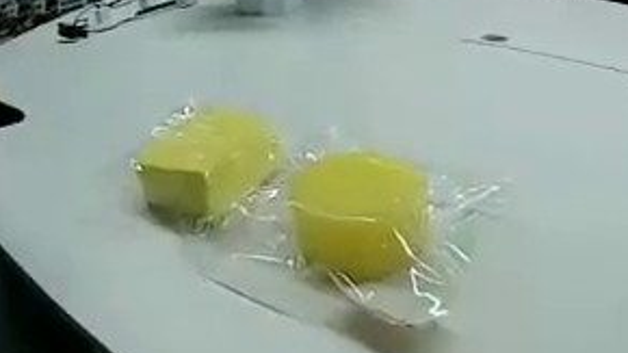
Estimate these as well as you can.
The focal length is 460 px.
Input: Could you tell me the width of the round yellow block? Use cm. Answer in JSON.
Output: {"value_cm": 6.8}
